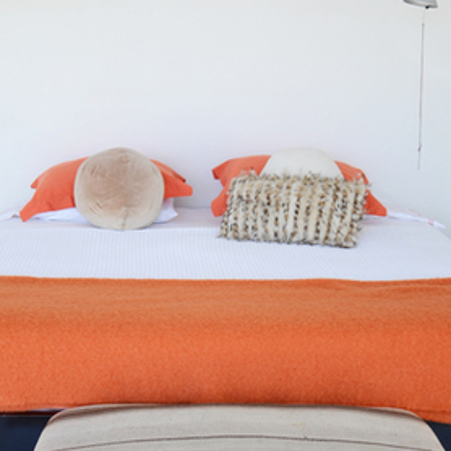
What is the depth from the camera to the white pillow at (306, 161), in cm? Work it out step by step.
Opposite edges: (261, 170), (341, 172)
True size across the view: about 33.8 cm
Size in pixels = sqrt((341 - 261)^2 + (172 - 170)^2) = 80 px
Focal length: about 820 px
Distance = focal length * true size / size in pixels = 820 * 33.8 / 80 = 346.4 cm
